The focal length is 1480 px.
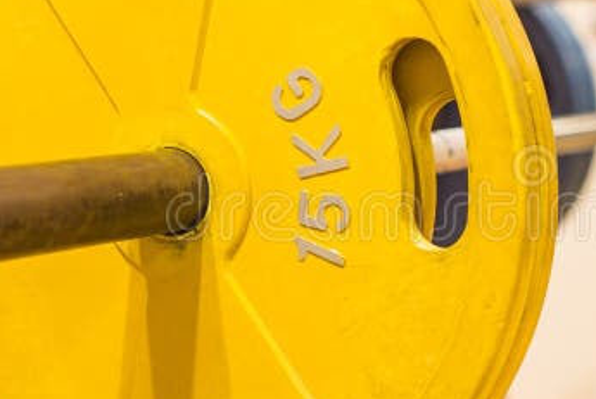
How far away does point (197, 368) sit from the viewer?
0.84 metres

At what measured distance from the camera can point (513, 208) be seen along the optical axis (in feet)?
2.42

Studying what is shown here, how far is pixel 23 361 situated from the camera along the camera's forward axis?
89 centimetres

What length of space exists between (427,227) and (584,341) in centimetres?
288

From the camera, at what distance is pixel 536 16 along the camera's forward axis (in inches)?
79.7

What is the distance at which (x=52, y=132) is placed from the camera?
87cm

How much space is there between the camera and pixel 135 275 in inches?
33.7

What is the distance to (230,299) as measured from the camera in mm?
830

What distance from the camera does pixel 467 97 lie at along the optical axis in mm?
756

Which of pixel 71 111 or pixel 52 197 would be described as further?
pixel 71 111

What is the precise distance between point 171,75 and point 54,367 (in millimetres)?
188

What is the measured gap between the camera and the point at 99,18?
2.78 feet

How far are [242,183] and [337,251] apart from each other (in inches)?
2.6

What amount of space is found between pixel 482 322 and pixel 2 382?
313mm

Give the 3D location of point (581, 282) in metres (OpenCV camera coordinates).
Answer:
(0.68, 0.20, 3.55)

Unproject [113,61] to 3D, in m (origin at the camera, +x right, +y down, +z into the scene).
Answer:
(-0.10, -0.08, 0.85)

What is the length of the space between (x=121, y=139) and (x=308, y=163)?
0.39 ft

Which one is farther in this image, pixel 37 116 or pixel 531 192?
pixel 37 116

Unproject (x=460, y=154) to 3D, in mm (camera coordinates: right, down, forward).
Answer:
(107, -30, 978)

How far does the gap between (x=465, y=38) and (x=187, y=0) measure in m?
0.17
